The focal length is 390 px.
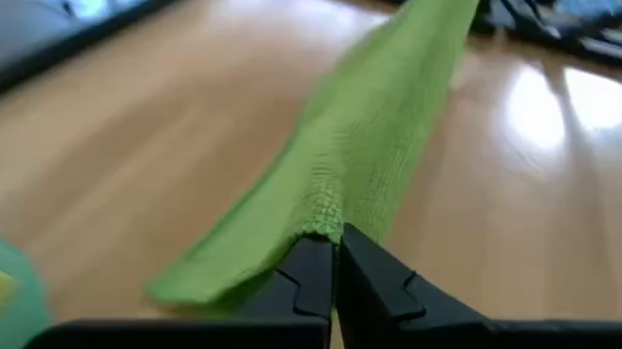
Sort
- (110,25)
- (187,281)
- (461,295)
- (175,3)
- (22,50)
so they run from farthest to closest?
(175,3), (110,25), (22,50), (461,295), (187,281)

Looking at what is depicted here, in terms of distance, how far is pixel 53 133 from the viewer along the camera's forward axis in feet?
1.07

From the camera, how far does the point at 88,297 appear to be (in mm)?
232

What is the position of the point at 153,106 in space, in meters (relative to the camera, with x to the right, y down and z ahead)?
(-0.152, -0.065, 0.372)

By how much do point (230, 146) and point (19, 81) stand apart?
0.22 metres

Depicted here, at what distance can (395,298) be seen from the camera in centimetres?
6.6

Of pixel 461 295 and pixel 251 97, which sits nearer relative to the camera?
pixel 461 295

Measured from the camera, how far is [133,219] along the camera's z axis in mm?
278

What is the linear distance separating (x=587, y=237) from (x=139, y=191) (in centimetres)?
36.4

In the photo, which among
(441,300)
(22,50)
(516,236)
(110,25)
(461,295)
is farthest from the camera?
(110,25)

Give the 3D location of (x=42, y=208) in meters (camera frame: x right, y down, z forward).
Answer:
(-0.194, 0.024, 0.272)

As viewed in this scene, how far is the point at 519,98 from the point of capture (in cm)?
47.4

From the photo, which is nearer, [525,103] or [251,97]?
[251,97]

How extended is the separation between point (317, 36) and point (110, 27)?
0.835 ft

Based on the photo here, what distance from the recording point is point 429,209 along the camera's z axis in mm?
326

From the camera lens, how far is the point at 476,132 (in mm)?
413

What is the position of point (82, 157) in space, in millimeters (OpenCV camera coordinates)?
(-188, -14, 313)

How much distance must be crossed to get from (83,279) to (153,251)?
4.5 centimetres

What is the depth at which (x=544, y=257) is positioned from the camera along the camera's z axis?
1.005 ft

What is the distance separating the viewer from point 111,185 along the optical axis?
0.30 metres

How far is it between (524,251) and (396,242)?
102 mm

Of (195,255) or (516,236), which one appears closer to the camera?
(195,255)

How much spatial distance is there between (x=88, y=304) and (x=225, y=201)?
11.5 centimetres
